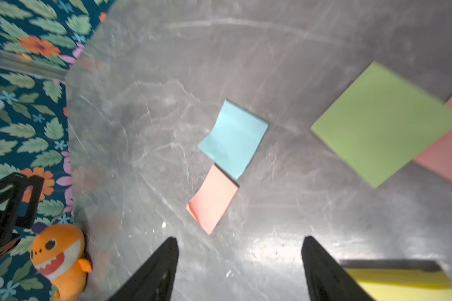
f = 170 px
Which side of the pink page @ (207, 206) are the jaws on in the picture, left or right?
right
Given a maximum fingertip travel of 30 cm, is the blue page @ (231, 143) within reach of the gripper? (Y/N)
Y
Direction in the image for moving the blue page @ (231, 143) to the pink page @ (207, 206)? Answer up or down.
down
Would the gripper's fingertips be short of the pink page @ (207, 206) after a 30 cm push forward? (Y/N)
N
